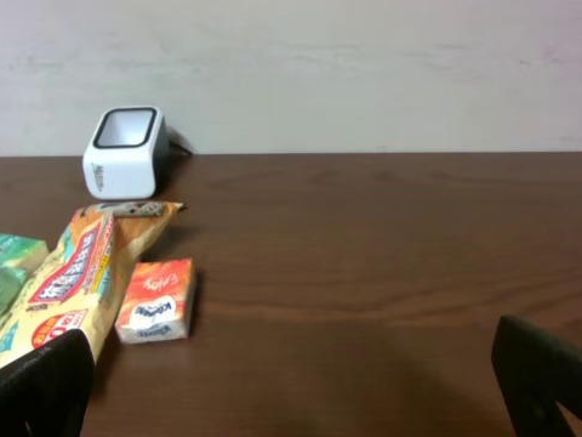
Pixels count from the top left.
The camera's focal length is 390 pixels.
Q: Say whether point (x=160, y=145) is located less than 26 cm from the camera that shot this.
A: No.
Q: Answer this for the image: point (x=338, y=362) closer to the camera than point (x=89, y=94)?
A: Yes.
Q: What is the depth value of point (x=543, y=304)?
A: 32.4 cm.
Q: How far is point (x=338, y=362) from point (x=89, y=94)?
A: 53.2 cm.
